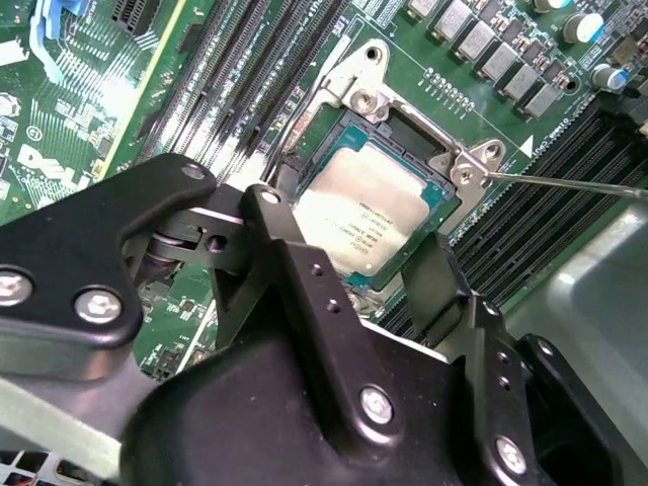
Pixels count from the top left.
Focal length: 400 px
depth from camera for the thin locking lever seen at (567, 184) About 11.5 centimetres
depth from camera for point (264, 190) About 11.5 centimetres
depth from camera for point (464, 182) About 14.6 centimetres
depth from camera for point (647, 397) About 12.7 centimetres
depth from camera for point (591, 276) About 16.4 centimetres
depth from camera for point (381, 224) About 15.1 centimetres
